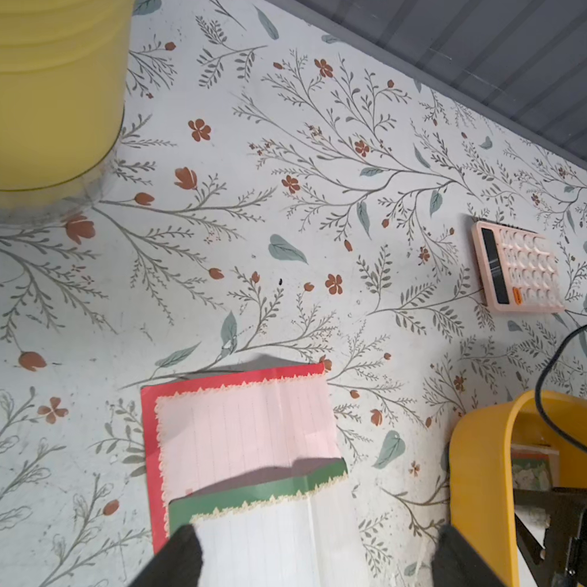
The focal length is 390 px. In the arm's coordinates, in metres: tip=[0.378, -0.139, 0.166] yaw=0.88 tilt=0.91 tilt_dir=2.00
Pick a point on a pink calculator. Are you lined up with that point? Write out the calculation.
Pink calculator: at (520, 269)
Spot straight below the gripper: (188, 498)
Error right in the picture ≈ 0.305 m
Error up in the picture ≈ 0.191 m
Picture right, in the arm's axes = (cos(yaw), sin(yaw)) = (cos(0.88), sin(0.88)) = (0.637, 0.771)
Picture up, in the arm's axes = (-sin(yaw), cos(yaw)) = (-0.771, 0.637)
Move = error right · picture right + error up · picture up = 0.305 · (0.637, 0.771) + 0.191 · (-0.771, 0.637) = (0.047, 0.357) m
Goal = tip + move = (0.378, -0.139) + (0.047, 0.357) = (0.425, 0.218) m
Distance to move = √(0.047² + 0.357²) = 0.360 m
Lined up (within 0.02 m)? 0.360 ≥ 0.02, so no
